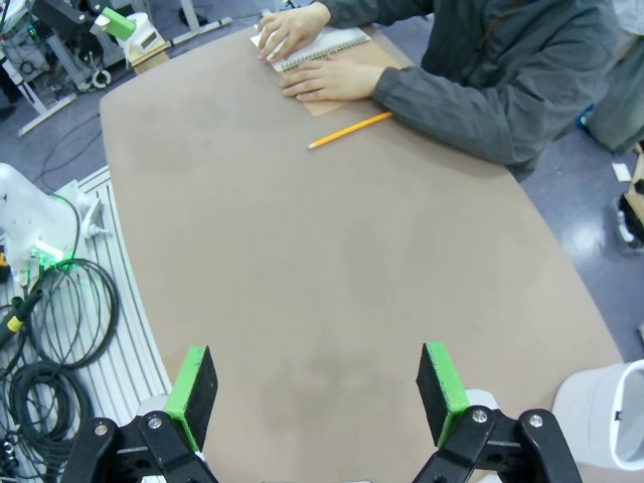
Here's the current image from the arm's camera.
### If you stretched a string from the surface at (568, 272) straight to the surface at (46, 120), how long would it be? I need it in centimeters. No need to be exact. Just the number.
262

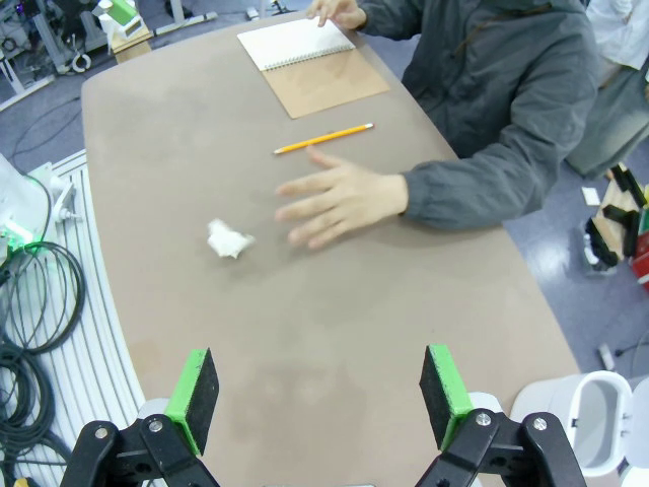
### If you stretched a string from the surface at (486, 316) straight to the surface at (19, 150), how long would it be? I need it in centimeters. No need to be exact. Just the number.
221

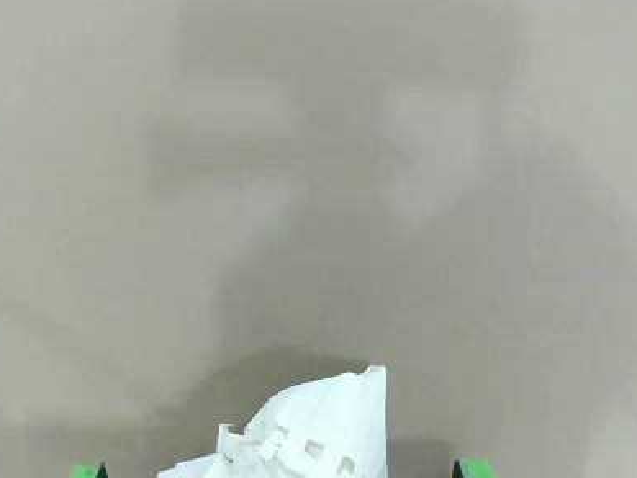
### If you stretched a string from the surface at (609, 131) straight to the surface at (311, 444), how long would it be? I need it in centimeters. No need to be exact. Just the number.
10

